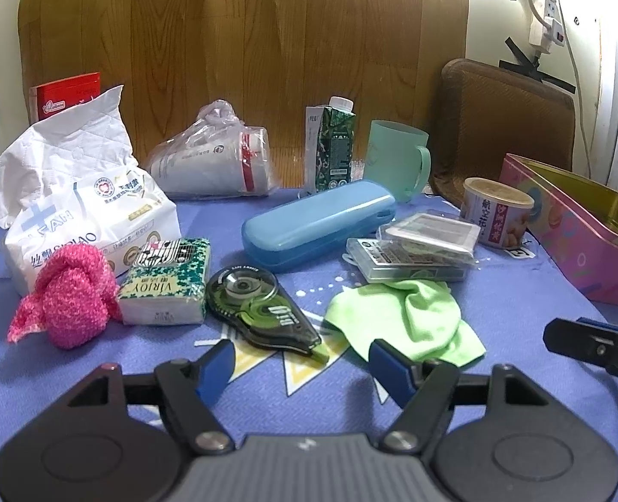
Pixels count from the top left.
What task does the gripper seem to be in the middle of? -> It seems to be approaching a table of household items, perhaps to pick one up, with nothing held yet.
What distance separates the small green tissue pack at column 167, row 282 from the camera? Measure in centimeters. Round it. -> 18 centimeters.
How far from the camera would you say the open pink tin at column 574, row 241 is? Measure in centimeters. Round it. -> 24 centimeters.
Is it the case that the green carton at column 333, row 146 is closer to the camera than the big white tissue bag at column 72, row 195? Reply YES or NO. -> NO.
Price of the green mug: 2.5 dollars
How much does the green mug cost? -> The green mug costs 2.5 dollars.
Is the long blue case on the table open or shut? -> Shut
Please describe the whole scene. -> A table with a blue patterned cloth is covered in everyday items, including a bunched pink fabric item, a green cloth, a blue case, a mug and several packages. A black gripper with blue pads reaches in from the bottom of the view. Behind the table are a wooden panel and a brown padded chair back.
